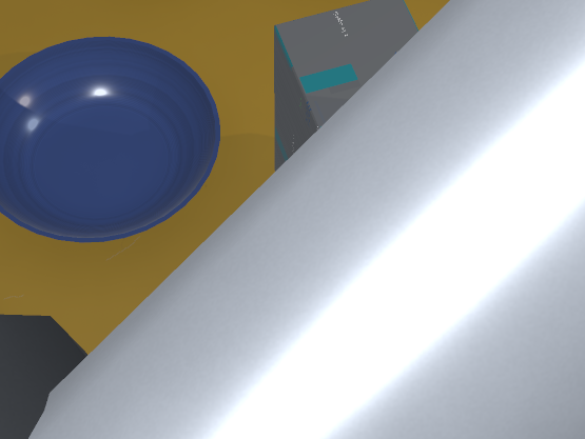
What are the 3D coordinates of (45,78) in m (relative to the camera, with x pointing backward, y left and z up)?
(-0.868, 0.159, 0.091)

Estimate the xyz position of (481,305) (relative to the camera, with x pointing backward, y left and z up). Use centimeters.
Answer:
(-20.4, -2.8, -1.3)

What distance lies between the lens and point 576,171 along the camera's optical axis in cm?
20.3

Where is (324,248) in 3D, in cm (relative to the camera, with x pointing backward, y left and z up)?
(-21.3, -0.5, -0.5)

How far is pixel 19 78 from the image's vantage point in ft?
2.82

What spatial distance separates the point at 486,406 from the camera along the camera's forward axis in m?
0.20

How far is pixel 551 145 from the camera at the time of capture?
205mm

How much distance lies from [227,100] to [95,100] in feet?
0.28

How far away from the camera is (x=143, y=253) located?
826 mm

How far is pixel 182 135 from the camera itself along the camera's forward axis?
2.814ft

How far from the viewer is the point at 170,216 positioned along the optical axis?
80.0 cm

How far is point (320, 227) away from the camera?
8.51 inches

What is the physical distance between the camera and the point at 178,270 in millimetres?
241
